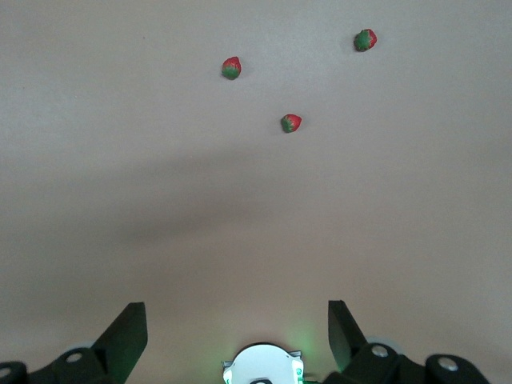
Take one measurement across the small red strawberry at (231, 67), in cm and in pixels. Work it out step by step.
Actual span: about 3.5 cm
Edge pixels: (231, 58), (231, 79)
Span in the image = 79 - 58 = 21 px
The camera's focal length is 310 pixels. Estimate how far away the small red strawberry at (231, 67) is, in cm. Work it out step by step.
Distance from the camera = focal length * actual span / span in the image = 310 * 3.5 / 21 = 51.7 cm
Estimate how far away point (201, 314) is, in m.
0.686
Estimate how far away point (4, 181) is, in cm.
58.9
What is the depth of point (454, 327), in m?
0.711
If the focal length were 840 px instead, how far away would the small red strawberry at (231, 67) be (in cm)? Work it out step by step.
Distance from the camera = focal length * actual span / span in the image = 840 * 3.5 / 21 = 140.0 cm
